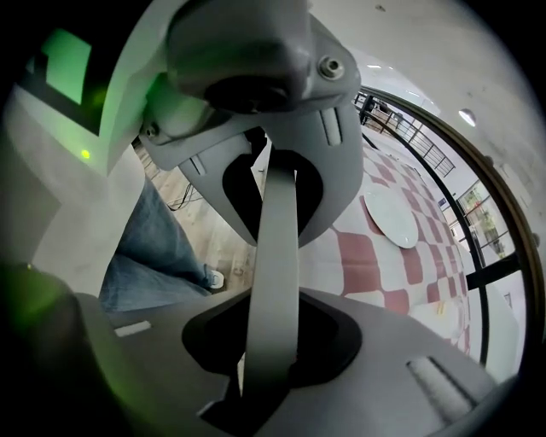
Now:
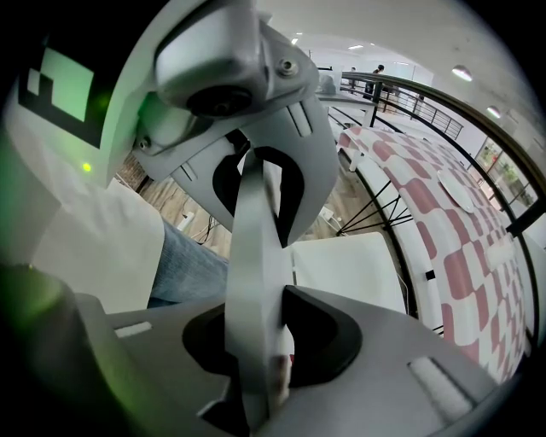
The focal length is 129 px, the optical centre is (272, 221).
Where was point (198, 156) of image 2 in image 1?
moved
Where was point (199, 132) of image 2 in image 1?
on the gripper
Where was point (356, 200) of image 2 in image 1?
hidden
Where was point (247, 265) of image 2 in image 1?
moved
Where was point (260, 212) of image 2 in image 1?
moved
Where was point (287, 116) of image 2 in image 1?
moved
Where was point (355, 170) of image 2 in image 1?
hidden
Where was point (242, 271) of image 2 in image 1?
moved
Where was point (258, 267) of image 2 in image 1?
moved
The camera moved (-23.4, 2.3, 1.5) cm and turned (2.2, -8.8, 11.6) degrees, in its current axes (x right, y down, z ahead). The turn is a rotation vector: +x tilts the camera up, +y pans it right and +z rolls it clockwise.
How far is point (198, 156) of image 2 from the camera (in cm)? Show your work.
Match in image 1: it moved, so can't triangulate
Depth by eye ≈ 7.4 cm
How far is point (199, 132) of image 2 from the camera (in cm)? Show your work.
Match in image 1: it moves with the camera, so can't triangulate
Depth by eye ≈ 5.6 cm
